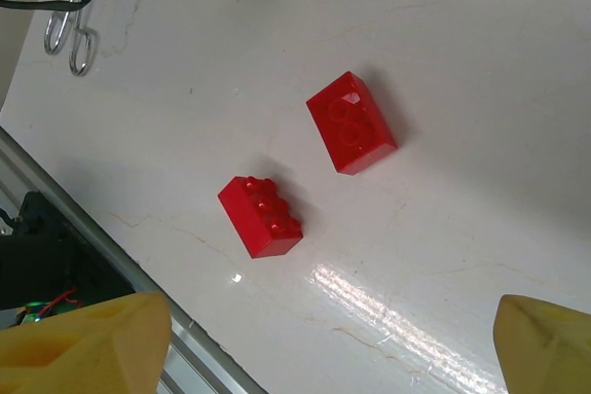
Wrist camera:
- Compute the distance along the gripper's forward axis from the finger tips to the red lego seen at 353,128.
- 0.138 meters
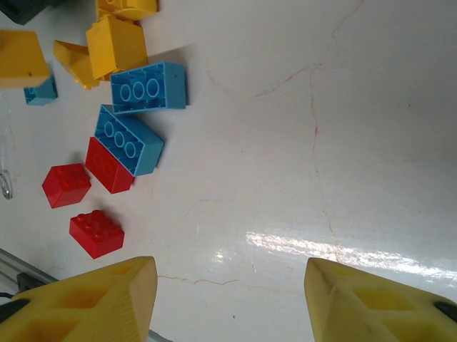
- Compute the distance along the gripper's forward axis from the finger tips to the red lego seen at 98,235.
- 0.140 meters
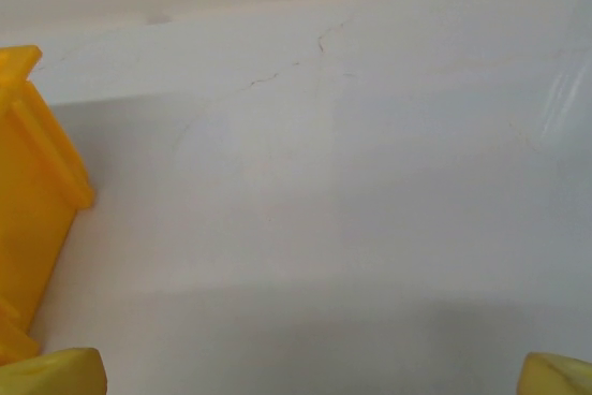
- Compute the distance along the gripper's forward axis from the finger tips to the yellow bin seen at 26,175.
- 0.105 meters
